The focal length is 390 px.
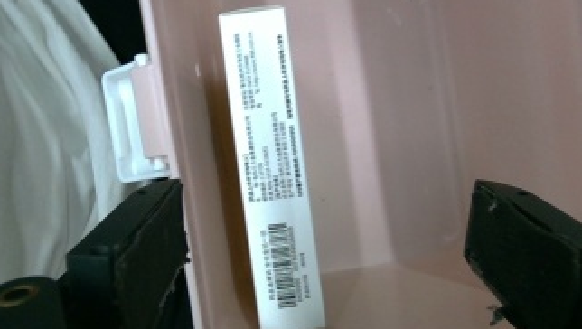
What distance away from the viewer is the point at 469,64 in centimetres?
23.2

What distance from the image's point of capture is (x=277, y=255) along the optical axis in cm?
16.8

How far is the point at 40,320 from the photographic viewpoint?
5.4 cm

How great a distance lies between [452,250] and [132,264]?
241 millimetres

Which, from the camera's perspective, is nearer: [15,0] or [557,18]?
[557,18]

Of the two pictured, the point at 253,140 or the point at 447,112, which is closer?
the point at 253,140

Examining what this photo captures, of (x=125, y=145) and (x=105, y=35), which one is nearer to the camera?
(x=125, y=145)

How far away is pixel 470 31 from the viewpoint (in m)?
0.226

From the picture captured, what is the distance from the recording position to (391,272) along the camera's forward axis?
0.809 feet

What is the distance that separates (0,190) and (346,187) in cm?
21.4

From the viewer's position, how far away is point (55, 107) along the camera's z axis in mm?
278

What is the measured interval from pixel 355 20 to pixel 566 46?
136 millimetres

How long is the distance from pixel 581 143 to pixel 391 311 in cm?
10.7

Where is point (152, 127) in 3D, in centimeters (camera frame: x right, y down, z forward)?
(-4.8, -1.3, 13.7)

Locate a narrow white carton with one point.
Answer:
[270, 169]

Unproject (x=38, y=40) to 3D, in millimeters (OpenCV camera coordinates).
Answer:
(-181, -89, 283)

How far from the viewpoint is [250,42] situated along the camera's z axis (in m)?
0.168

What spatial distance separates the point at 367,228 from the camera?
0.260 metres
